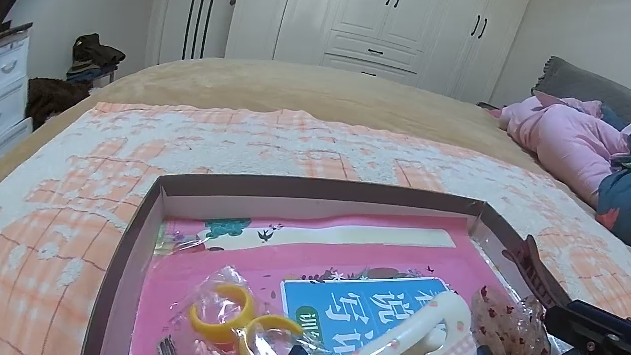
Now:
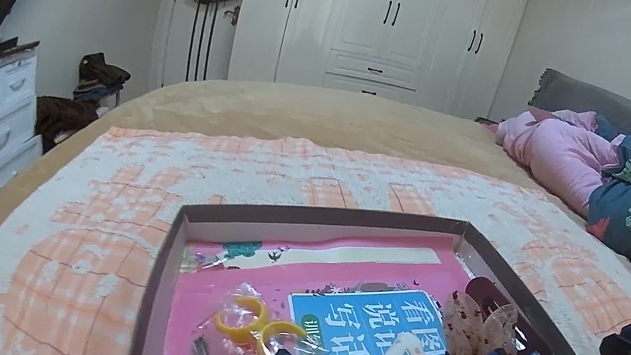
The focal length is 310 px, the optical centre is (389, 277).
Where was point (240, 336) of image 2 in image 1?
[220, 334]
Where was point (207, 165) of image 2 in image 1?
[195, 137]
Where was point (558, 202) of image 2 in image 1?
[567, 189]
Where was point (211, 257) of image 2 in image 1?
[190, 237]
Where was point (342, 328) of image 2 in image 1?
[346, 323]
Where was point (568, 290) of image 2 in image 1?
[586, 282]
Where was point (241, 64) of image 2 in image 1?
[238, 44]
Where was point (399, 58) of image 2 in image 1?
[401, 41]
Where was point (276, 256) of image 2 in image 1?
[267, 236]
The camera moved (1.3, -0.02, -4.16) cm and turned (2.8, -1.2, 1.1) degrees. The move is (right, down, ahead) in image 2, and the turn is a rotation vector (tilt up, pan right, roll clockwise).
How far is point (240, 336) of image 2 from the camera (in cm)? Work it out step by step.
Same point in image 1: (220, 334)
Lens distortion: too large to triangulate
Estimated depth ≈ 17.6 cm
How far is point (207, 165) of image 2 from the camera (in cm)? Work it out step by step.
Same point in image 1: (195, 137)
Lens distortion: too large to triangulate
Estimated depth ≈ 36.5 cm
